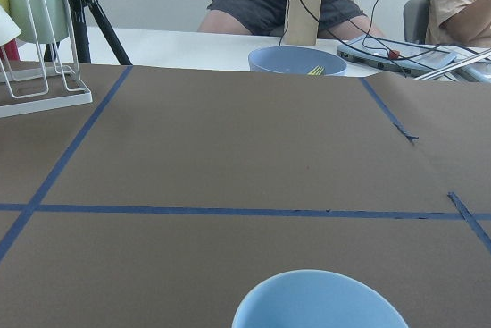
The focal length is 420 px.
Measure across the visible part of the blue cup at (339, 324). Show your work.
Actual span ≈ 7.7 cm
Opposite edges: (232, 324), (406, 324)
Apparent span = 406 − 232 = 174 px
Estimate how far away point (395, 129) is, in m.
0.559
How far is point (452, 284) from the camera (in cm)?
32.0
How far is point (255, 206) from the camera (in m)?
0.389
